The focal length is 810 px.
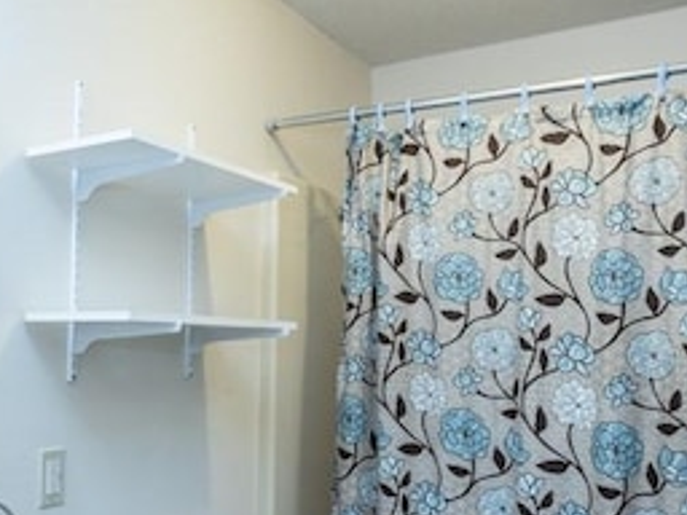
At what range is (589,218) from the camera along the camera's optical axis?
2047mm

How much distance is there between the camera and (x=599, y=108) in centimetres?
208

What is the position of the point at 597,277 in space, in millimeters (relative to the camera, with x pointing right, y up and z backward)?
(554, -57, -2021)

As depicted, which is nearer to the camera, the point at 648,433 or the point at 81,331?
the point at 81,331

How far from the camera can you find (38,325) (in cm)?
148

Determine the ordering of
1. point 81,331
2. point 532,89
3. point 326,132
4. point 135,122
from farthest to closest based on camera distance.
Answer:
point 326,132, point 532,89, point 135,122, point 81,331

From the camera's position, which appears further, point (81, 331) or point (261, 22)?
point (261, 22)

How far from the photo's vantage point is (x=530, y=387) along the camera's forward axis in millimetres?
2024

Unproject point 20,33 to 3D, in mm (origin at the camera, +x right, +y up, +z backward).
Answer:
(-607, 421, -1492)

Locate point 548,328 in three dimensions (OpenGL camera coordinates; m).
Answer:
(0.46, -0.17, -2.03)

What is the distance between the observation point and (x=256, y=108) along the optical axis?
2.27 meters

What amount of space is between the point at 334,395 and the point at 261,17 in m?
1.16

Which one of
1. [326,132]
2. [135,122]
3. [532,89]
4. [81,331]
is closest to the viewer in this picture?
[81,331]

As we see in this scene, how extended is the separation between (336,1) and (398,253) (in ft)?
2.46

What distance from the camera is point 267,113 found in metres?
2.32

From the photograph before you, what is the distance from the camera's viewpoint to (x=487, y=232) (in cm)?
212

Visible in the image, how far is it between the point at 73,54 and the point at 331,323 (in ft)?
4.25

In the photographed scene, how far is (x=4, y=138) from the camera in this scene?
1436mm

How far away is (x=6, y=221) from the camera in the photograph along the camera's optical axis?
143 cm

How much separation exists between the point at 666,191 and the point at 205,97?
1069 mm

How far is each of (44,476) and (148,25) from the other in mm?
1023

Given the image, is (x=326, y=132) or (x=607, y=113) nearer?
(x=607, y=113)

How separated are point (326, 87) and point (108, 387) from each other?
1346 millimetres
